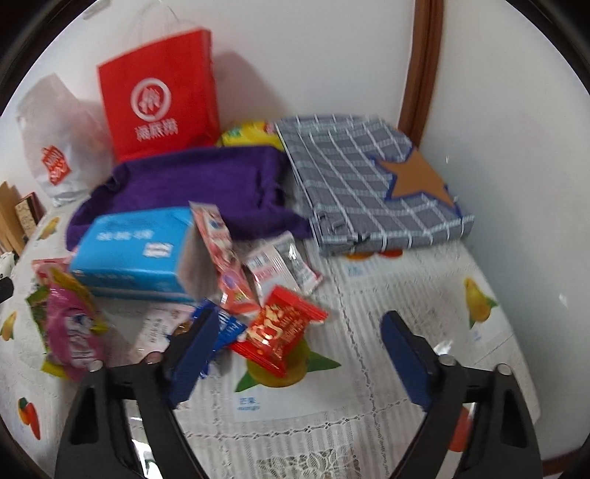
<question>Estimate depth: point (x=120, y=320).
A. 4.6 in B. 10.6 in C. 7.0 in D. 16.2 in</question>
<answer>C</answer>
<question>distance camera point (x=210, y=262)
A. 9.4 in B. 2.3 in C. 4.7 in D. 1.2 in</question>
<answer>A</answer>
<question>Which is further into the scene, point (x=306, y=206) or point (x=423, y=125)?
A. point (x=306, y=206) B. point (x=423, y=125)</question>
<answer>B</answer>
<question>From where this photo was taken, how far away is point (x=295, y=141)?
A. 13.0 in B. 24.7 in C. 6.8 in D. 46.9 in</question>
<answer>A</answer>
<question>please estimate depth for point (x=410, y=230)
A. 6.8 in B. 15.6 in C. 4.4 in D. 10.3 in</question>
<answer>D</answer>
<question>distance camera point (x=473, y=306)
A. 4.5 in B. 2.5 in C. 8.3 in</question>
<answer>C</answer>
